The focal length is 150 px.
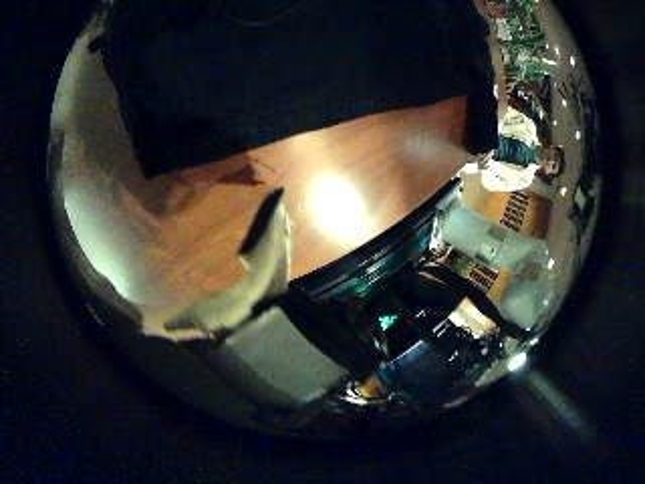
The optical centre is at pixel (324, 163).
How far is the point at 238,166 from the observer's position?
0.071 metres

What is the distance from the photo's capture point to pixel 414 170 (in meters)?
0.125

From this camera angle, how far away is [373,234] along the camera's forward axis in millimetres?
128

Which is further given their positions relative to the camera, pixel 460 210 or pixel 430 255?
pixel 430 255

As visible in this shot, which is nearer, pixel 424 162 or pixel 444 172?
pixel 424 162

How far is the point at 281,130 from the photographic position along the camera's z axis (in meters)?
0.072

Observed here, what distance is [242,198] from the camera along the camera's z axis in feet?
0.249

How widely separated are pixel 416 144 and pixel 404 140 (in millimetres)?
18

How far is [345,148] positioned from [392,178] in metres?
0.052

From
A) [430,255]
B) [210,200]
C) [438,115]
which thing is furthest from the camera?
[430,255]

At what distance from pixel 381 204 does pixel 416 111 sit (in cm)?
8.1

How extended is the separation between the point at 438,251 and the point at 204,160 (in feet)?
1.670

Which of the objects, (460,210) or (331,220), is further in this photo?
(460,210)

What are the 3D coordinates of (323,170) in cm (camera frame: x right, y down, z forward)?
(-0.1, 0.4, 9.1)

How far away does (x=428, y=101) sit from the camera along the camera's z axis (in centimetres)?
11.1

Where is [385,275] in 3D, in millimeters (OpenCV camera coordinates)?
(135, 246, 273)

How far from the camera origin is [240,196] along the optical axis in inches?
2.96

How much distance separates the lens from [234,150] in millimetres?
66

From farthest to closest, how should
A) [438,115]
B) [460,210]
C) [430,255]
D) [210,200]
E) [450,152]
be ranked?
[430,255]
[460,210]
[450,152]
[438,115]
[210,200]

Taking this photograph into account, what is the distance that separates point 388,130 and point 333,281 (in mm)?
242

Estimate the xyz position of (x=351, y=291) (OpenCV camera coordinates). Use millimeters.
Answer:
(53, 251, 240)

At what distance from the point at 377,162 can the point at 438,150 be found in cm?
8.7

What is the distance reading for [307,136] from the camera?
0.081 metres
